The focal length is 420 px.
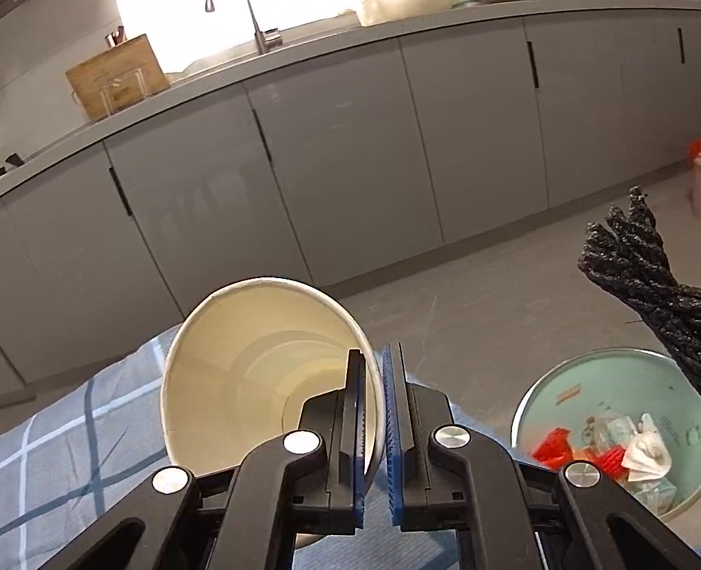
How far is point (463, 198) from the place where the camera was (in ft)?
4.095

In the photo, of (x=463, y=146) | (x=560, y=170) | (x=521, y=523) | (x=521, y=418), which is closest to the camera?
(x=521, y=523)

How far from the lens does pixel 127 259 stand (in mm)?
1136

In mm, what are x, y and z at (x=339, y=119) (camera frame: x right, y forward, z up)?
(-31, 1067, 438)

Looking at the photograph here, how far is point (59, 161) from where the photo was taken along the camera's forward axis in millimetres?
955

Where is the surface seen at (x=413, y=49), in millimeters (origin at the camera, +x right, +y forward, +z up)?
(167, 1002, 628)

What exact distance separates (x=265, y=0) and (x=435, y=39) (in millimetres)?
764

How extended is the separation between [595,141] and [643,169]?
0.319 meters

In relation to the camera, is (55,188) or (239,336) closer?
(239,336)

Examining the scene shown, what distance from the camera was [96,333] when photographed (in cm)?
123.2

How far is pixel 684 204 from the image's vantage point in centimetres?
119.5

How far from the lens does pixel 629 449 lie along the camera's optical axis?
0.358 m

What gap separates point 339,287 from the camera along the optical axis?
132.7 centimetres

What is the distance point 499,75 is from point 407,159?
38.1 cm

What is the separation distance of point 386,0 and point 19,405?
1989mm

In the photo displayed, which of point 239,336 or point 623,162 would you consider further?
point 623,162

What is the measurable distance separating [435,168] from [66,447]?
1.123 m

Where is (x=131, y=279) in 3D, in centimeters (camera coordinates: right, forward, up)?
(-66.6, 116.9, 0.8)

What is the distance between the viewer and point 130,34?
126.5 cm

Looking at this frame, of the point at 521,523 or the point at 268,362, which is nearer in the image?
the point at 521,523

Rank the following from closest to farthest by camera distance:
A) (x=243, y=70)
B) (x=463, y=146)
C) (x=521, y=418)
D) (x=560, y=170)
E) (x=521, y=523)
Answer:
(x=521, y=523)
(x=521, y=418)
(x=243, y=70)
(x=463, y=146)
(x=560, y=170)

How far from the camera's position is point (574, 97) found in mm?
1137

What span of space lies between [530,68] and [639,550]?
1.334 meters
